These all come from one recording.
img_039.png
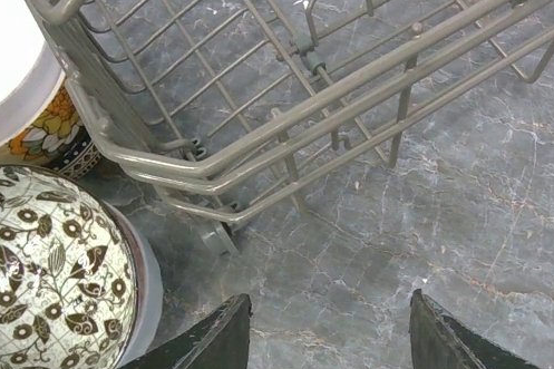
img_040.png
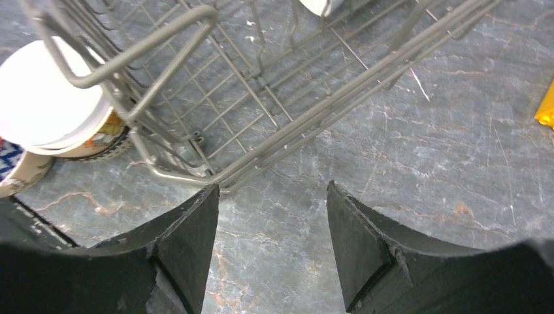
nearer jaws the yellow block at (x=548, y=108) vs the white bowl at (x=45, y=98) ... the white bowl
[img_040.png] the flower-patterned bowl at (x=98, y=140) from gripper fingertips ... 20.7 cm
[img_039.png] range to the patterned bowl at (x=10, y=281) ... 25.8 cm
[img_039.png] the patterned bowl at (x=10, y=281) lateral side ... left
